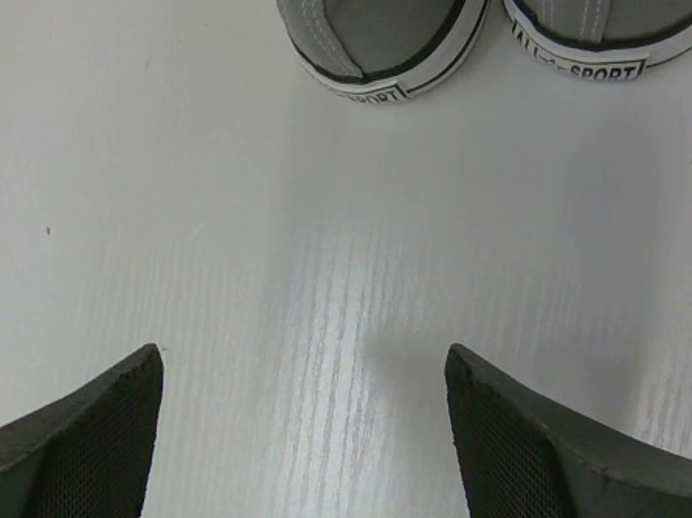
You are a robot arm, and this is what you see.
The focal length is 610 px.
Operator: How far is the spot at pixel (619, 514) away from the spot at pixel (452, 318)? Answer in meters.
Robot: Just about 0.131 m.
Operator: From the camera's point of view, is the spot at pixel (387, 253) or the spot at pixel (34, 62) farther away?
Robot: Farther: the spot at pixel (34, 62)
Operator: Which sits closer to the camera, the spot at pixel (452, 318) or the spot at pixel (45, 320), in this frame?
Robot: The spot at pixel (452, 318) sits closer.
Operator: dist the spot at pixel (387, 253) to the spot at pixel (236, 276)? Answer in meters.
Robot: About 0.059 m, straight-line.
